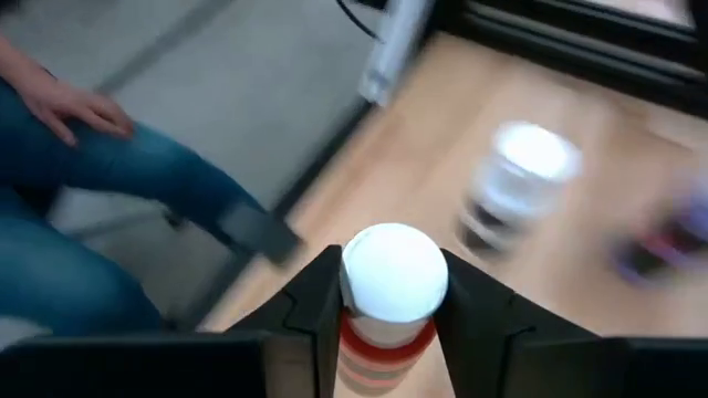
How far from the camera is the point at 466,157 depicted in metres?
0.272

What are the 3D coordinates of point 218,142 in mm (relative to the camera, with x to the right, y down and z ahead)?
(-516, -224, 1362)

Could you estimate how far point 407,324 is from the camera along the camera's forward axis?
8.2 cm

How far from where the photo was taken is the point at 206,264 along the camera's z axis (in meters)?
1.106

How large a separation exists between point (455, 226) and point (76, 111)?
708 millimetres

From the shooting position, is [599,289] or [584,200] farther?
[584,200]

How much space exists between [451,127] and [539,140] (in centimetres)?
14.0

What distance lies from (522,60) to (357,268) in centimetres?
30.7

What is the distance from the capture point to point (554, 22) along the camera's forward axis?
319 millimetres

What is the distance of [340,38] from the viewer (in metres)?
1.616

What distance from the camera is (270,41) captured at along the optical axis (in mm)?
1638

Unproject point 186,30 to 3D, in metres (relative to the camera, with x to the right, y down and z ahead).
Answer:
(-0.815, -0.829, 1.732)

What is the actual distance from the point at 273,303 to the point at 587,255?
0.228 metres

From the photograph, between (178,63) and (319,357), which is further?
(178,63)

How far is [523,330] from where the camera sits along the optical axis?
60 millimetres

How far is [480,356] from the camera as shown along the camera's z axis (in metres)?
0.070

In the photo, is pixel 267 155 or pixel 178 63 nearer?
pixel 267 155

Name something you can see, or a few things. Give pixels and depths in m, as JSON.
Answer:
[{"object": "small paint bottle", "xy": [394, 293], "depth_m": 0.084}]
